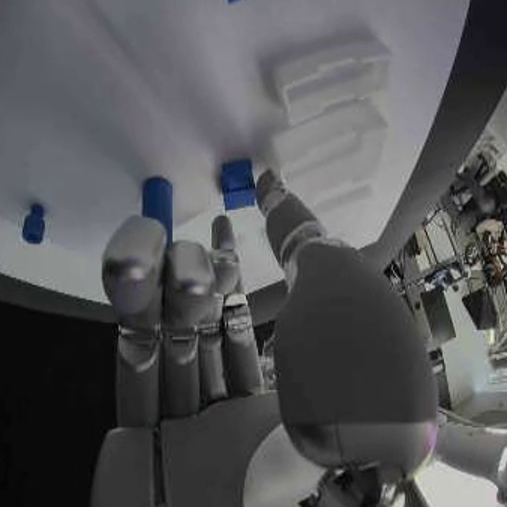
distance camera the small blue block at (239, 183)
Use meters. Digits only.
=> 0.108
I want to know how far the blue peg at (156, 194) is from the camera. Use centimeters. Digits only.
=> 9.0
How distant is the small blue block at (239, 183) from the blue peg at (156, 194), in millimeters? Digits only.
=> 44
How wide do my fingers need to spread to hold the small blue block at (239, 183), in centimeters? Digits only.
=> 1.8
